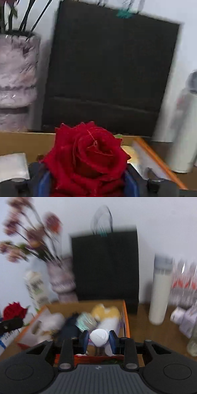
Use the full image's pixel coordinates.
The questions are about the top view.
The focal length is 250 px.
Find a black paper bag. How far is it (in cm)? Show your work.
Pixel: (111, 71)
Opposite edges: (48, 63), (167, 83)
Size in pixels = sqrt((167 - 48)**2 + (83 - 63)**2) = 121 px
Actual size ~ 24.6 cm
Distance = focal length * actual size / size in pixels = 250 * 24.6 / 121 = 50.8 cm
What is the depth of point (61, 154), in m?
0.131
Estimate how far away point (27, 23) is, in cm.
52.4
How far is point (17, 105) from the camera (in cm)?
48.0
